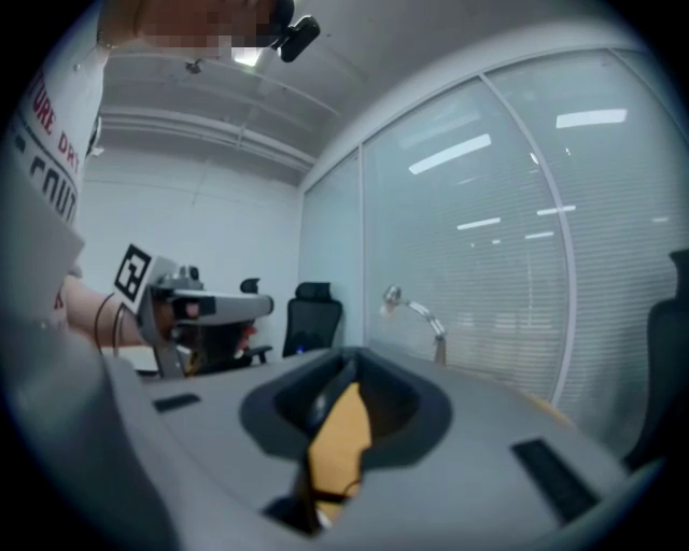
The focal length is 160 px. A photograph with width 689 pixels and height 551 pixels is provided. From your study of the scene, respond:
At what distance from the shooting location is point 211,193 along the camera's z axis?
1525 mm

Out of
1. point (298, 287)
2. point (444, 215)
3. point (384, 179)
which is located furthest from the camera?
point (298, 287)

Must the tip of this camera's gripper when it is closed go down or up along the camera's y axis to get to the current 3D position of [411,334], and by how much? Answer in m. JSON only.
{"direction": "down", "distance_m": 0.286}

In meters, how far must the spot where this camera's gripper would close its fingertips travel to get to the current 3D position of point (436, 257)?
0.784

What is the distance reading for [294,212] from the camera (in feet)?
7.012

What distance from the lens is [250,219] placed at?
1.782 meters

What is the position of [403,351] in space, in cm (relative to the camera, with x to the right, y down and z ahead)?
(30.7, 45.1, 83.1)

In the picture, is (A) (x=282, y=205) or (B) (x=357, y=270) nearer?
(B) (x=357, y=270)

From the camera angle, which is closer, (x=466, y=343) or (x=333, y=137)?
(x=466, y=343)

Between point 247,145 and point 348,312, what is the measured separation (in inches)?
84.92

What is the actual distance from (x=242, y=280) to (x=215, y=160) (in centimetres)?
169.6

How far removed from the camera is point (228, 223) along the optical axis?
163.0 centimetres

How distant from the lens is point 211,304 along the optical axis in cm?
12.9

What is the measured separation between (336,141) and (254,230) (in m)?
1.448

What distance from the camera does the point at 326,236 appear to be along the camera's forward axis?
4.999ft

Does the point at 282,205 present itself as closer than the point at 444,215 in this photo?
No

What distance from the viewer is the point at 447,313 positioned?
0.678 m

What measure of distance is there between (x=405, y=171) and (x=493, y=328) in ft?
3.214

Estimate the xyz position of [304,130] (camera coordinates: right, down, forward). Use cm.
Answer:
(-72.1, -228.0, 208.7)

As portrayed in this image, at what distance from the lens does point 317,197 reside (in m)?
1.753

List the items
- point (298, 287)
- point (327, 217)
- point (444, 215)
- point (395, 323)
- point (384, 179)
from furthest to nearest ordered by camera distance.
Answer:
point (327, 217) → point (298, 287) → point (384, 179) → point (395, 323) → point (444, 215)

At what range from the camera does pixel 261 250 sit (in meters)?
1.812

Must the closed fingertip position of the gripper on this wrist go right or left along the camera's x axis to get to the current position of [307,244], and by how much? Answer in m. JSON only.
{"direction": "left", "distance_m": 0.469}

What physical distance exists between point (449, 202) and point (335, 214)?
988 millimetres

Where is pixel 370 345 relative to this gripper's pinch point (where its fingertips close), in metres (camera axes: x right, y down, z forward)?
(0.154, 0.441, 0.901)

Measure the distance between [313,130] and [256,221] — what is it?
60.93 inches

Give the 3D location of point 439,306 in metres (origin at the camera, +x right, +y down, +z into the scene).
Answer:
(0.438, 0.168, 0.710)
